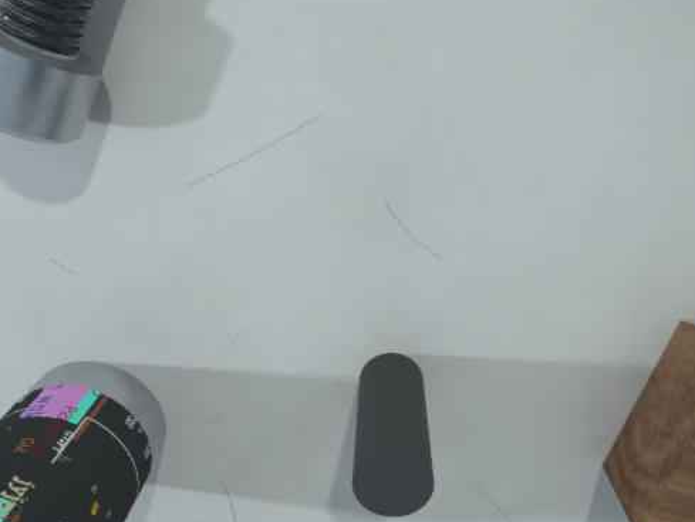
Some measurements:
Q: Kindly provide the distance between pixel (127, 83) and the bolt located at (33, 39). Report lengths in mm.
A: 28 mm.
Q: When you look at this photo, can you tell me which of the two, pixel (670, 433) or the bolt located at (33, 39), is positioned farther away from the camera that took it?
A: Pixel (670, 433).
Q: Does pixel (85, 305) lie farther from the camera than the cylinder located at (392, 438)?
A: Yes.
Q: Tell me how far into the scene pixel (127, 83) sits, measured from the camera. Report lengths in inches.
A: 7.0 in.
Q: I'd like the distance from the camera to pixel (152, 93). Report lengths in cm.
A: 17.8 cm.
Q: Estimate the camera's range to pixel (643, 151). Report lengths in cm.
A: 17.6 cm.
